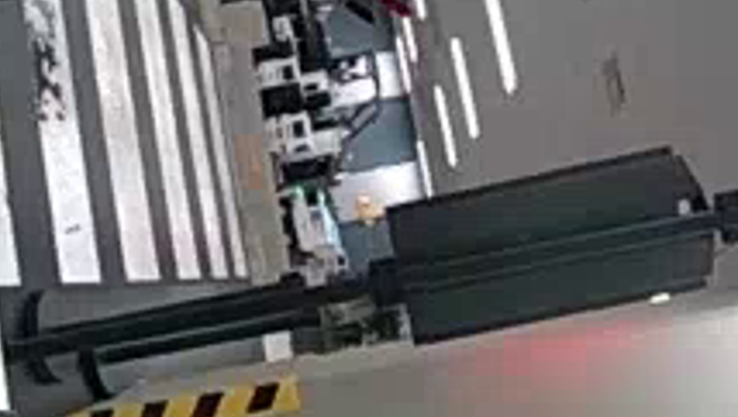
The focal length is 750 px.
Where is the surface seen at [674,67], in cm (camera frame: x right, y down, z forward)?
(145.1, -68.3, 376.5)

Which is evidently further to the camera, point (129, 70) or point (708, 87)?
point (129, 70)

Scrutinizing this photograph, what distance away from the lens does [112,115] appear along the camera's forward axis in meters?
3.579

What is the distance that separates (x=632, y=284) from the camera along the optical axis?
1.819 m

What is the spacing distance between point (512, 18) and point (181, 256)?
3.820m

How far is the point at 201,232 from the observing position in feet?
16.729

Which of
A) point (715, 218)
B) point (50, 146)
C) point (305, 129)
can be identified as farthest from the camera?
point (305, 129)

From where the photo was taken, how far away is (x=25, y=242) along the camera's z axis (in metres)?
2.390

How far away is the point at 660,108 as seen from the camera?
4.033 metres

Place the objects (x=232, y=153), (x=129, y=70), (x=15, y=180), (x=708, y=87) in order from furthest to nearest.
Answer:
(x=232, y=153), (x=129, y=70), (x=708, y=87), (x=15, y=180)

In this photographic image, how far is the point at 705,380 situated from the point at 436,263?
119.9 centimetres

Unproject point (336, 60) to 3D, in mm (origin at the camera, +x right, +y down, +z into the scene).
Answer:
(-405, -1716, 8658)

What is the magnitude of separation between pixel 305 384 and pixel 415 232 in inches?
34.69

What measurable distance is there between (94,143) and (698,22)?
8.947 ft

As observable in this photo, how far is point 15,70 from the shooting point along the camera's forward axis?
2539 mm

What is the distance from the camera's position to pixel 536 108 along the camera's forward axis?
6.458 meters

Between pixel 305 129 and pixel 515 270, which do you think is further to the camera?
pixel 305 129

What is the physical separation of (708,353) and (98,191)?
7.878 feet

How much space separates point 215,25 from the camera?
696.7 cm

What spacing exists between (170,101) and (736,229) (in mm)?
3904

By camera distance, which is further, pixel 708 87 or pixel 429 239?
pixel 708 87

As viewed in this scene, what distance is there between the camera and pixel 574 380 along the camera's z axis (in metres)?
2.431

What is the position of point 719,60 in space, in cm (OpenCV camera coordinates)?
(146.8, -63.1, 333.4)
